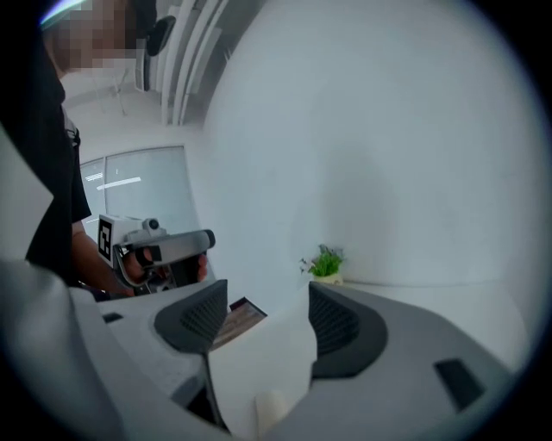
- Where in the image do you see a plant, and how far from the camera (in cm)? Return JSON.
- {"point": [325, 263], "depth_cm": 46}
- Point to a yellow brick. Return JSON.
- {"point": null}
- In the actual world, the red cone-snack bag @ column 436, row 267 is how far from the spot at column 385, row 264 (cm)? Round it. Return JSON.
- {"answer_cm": null}
